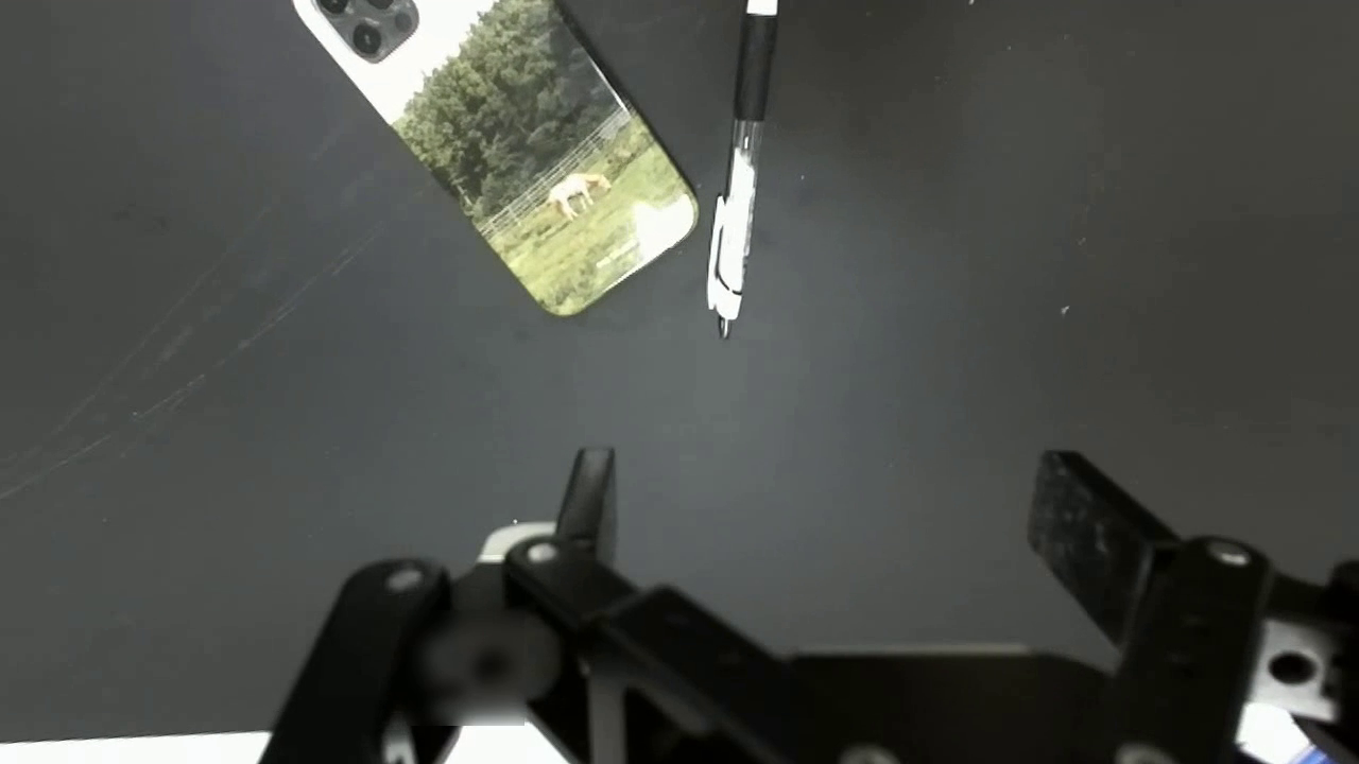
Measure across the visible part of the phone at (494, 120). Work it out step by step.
True span ≈ 7.2 cm
Endpoints: (432, 172), (587, 45)
Span in the image = √((587 − 432)² + (172 − 45)²) = 200 px
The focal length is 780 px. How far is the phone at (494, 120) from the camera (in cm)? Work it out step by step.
Depth = focal length × true span / span in the image = 780 × 7.2 / 200 = 28.1 cm
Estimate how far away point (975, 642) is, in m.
0.41
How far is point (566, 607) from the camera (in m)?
0.10
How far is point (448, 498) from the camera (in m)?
0.36
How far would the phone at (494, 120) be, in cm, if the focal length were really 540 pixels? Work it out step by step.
Depth = focal length × true span / span in the image = 540 × 7.2 / 200 = 19.4 cm
